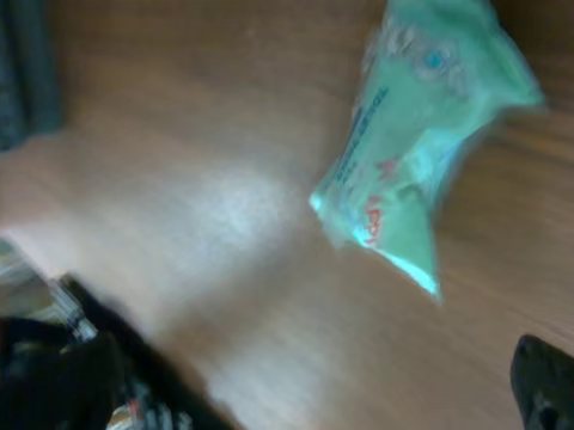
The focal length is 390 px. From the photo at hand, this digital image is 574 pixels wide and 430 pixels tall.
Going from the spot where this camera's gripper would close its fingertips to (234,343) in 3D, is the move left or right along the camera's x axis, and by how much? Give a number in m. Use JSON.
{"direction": "left", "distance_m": 0.049}

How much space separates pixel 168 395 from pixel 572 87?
1.439 ft

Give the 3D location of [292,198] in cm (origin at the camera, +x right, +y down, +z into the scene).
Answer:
(0.4, -1.0, 24.6)

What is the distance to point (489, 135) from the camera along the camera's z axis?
159 millimetres

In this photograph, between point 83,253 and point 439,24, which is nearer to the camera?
point 439,24

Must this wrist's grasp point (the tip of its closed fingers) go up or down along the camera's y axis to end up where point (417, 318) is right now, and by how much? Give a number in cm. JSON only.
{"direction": "down", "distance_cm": 2.1}

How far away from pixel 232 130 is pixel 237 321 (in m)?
0.155

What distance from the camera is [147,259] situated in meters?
0.402

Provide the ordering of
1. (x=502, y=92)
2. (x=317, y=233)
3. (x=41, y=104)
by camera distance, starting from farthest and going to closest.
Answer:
(x=41, y=104), (x=317, y=233), (x=502, y=92)

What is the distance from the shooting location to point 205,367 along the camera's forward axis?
378 mm

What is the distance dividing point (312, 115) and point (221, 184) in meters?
0.101

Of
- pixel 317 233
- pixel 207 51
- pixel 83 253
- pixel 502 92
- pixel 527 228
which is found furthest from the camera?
pixel 83 253

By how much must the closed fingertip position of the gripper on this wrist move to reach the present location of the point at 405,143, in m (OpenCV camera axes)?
(0.038, -0.061, 0.046)

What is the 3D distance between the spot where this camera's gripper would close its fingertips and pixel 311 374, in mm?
197

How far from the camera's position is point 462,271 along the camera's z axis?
0.182 metres

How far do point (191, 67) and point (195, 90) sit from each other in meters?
0.016

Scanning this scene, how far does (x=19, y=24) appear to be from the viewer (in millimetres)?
406

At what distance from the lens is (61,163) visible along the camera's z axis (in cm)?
49.4

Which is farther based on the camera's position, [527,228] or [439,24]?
[527,228]

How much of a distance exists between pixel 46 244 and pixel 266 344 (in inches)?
18.99

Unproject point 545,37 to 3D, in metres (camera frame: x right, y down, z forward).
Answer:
(0.097, -0.067, 0.138)

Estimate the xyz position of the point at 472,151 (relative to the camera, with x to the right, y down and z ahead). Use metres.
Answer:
(0.082, -0.028, 0.165)

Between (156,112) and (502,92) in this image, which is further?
(156,112)

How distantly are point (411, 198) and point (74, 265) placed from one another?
536 mm

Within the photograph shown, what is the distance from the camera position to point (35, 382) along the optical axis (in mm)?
72

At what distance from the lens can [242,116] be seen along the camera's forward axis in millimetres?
259

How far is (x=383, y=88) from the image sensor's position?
0.140 meters
